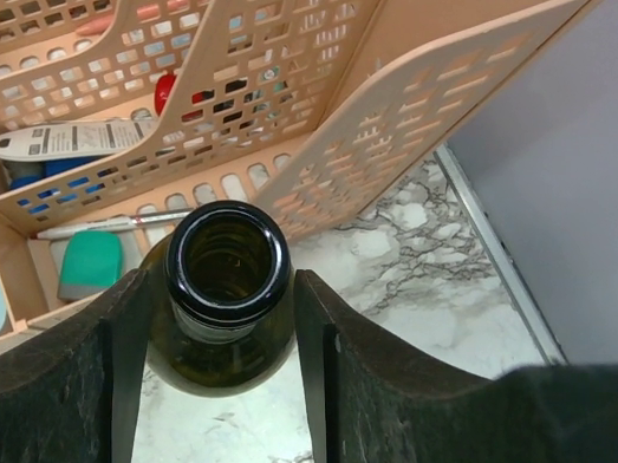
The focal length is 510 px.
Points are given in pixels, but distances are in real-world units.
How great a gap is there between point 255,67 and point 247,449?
0.266 m

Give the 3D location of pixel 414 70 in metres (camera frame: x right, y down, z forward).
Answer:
(0.032, -0.051, 0.165)

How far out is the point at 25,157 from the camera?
31.7 cm

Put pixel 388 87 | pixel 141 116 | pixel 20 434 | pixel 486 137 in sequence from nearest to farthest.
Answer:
pixel 20 434 < pixel 388 87 < pixel 141 116 < pixel 486 137

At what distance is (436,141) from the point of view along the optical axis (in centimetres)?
27.6

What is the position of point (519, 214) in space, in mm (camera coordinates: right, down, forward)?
(179, -15, 468)

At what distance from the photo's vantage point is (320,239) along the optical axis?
422 millimetres

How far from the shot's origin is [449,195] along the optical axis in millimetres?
453

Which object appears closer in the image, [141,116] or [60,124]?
[60,124]

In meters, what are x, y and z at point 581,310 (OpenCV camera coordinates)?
(0.218, 0.063, 0.446)

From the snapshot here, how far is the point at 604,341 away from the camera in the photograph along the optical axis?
1.444 feet

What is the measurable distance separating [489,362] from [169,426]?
0.826ft

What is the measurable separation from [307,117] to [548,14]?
0.812 ft

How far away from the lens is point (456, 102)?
22.7 centimetres

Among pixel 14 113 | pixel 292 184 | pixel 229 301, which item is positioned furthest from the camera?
pixel 14 113

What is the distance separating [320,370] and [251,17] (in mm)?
186

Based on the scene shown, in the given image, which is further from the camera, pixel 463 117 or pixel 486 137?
pixel 486 137

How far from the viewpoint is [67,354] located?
0.081m

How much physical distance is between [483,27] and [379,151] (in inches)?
3.82

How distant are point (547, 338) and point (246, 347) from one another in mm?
339

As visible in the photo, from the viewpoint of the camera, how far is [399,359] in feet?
0.278

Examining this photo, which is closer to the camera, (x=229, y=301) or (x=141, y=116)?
(x=229, y=301)

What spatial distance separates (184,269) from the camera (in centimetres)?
11.5
